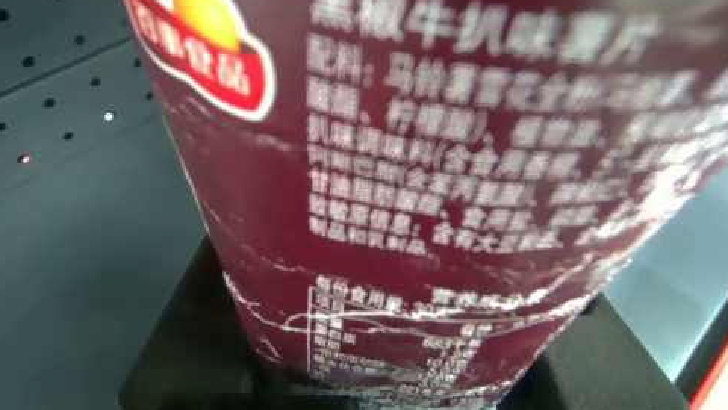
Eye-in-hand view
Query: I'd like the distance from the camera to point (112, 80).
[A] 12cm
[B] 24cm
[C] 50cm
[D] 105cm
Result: [B]
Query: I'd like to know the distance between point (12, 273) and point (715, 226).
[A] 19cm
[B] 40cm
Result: [B]
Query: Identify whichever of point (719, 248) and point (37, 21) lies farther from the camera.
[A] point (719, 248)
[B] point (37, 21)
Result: [A]
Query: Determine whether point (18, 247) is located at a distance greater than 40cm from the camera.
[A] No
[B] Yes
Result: [A]
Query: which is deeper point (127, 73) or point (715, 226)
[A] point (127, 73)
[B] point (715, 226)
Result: [B]
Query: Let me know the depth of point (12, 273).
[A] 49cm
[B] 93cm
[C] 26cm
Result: [C]
